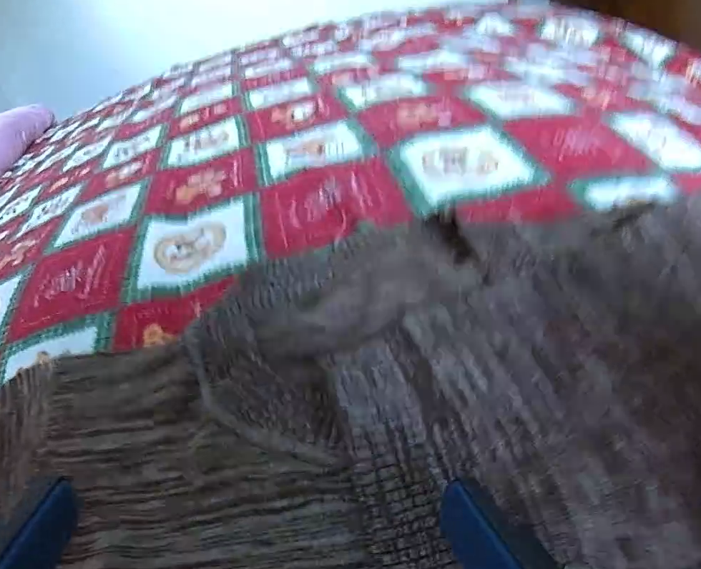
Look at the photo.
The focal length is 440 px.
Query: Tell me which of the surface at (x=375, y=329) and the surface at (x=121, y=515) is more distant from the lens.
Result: surface at (x=375, y=329)
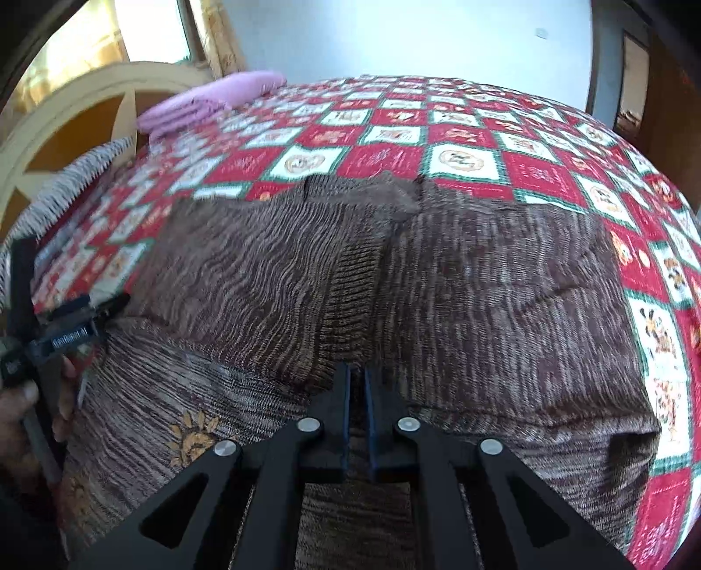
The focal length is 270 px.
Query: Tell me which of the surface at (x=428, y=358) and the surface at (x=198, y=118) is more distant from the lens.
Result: surface at (x=198, y=118)
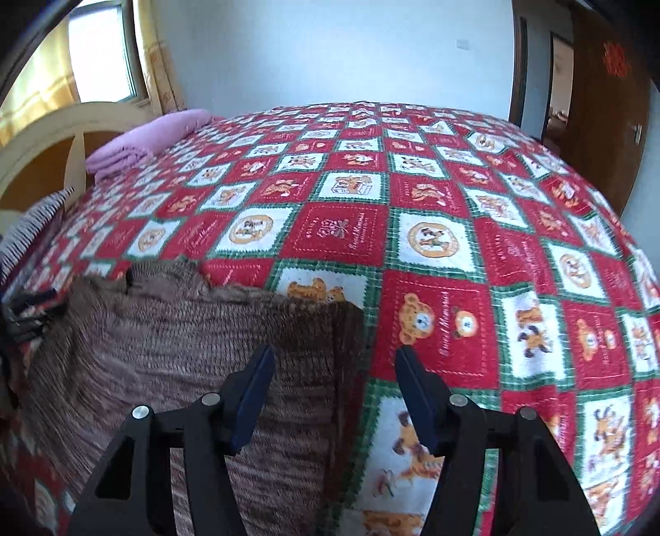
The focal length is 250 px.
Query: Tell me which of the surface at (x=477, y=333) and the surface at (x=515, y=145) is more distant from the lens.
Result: surface at (x=515, y=145)
